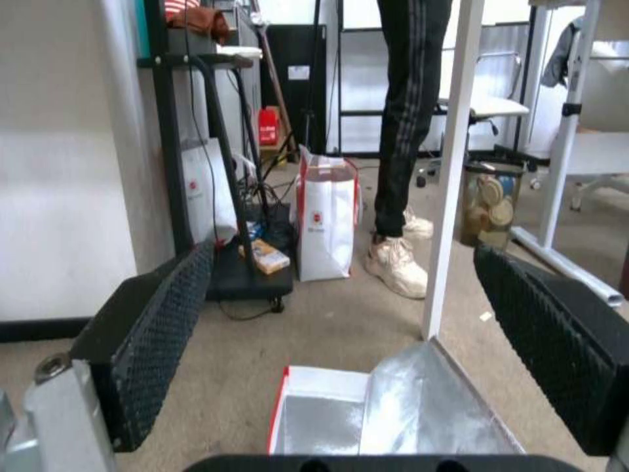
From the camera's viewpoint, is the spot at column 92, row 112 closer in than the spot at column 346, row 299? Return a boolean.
true
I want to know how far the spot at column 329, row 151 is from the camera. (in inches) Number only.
112.4
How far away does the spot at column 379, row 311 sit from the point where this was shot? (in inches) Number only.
39.9
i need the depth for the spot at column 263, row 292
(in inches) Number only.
38.1
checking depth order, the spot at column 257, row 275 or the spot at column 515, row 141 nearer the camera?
spot at column 257, row 275
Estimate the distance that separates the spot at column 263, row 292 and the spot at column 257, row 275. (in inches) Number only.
2.6
